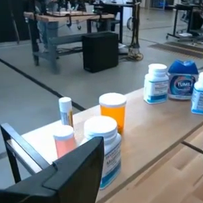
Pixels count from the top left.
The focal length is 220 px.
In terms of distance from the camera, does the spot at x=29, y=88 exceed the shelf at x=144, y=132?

Yes

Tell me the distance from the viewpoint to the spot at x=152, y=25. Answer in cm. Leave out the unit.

619.0

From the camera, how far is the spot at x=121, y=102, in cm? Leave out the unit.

35.2

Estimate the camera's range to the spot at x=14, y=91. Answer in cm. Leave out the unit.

306.2

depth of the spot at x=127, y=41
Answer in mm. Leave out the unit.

5165

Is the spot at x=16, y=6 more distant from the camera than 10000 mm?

No

